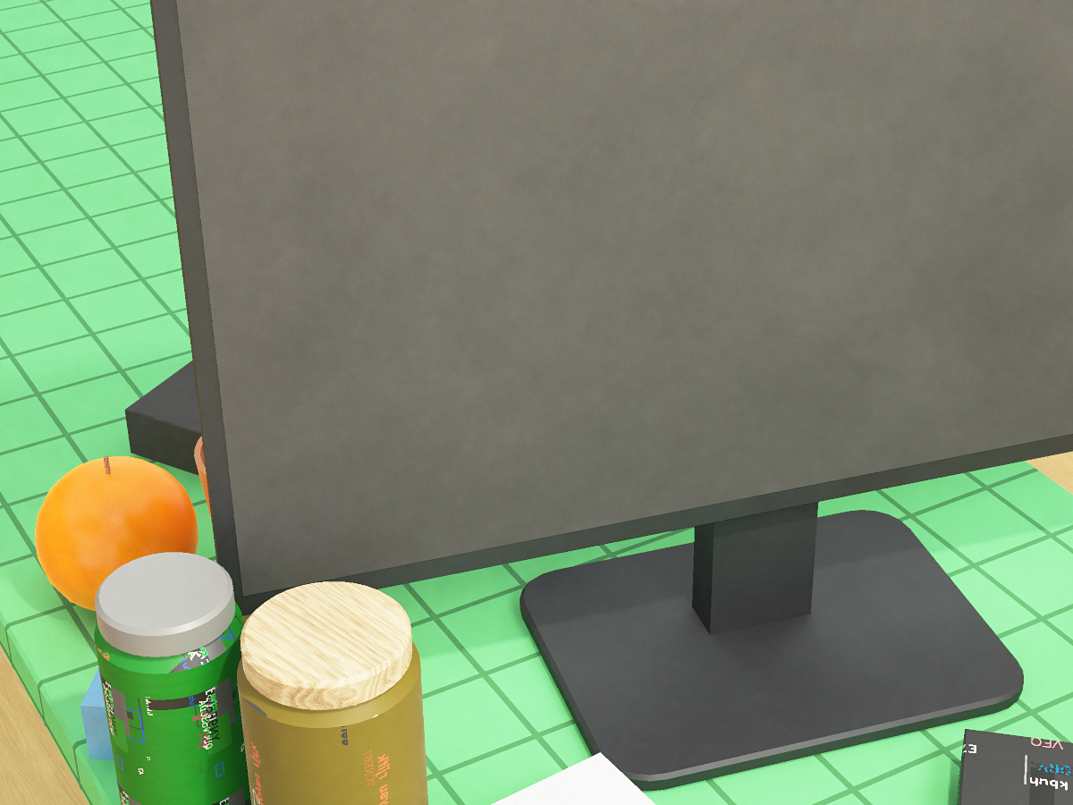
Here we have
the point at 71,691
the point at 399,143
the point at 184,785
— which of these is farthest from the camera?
the point at 71,691

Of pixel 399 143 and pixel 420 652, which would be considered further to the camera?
pixel 420 652

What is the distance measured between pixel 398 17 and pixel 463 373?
0.168 metres

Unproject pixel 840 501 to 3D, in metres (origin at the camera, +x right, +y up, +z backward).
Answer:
(0.170, -0.055, -1.160)

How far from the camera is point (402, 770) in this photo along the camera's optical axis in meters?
0.868

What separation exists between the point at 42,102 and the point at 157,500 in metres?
0.693

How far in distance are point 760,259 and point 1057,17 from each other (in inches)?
6.55

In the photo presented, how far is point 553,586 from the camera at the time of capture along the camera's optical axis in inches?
42.53

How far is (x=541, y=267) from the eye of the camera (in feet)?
2.927

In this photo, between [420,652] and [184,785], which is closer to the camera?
[184,785]

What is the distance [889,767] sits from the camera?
38.31 inches

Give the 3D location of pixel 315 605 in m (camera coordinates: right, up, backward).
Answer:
(-0.093, -0.085, -0.872)

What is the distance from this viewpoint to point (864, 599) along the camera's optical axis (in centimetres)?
106.7

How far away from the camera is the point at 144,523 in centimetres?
104.2

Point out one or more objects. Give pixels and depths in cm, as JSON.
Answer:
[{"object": "monitor", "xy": [633, 330], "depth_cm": 92.3}]

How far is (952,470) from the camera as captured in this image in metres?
1.024

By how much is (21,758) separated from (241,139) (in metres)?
1.397

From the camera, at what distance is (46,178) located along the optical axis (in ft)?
5.019
